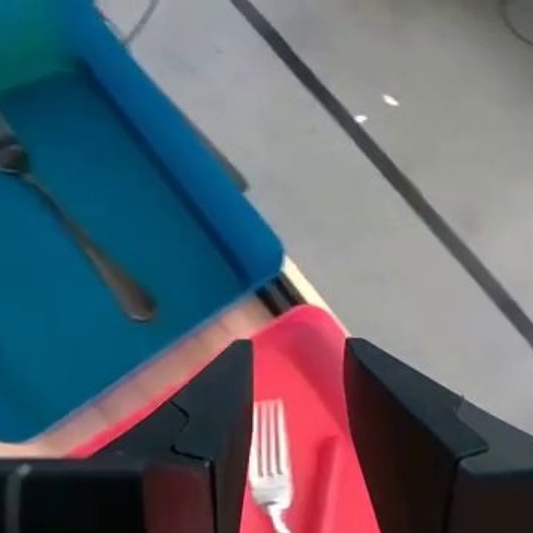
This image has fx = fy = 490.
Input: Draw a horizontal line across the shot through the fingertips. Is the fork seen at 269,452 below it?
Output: yes
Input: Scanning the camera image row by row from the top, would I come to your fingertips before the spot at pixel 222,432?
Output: yes
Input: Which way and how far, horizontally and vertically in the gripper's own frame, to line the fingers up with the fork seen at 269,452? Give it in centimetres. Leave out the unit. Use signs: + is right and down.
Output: [-0.4, 15.6]
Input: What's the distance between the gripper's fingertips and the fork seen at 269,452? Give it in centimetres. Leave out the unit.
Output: 21.5
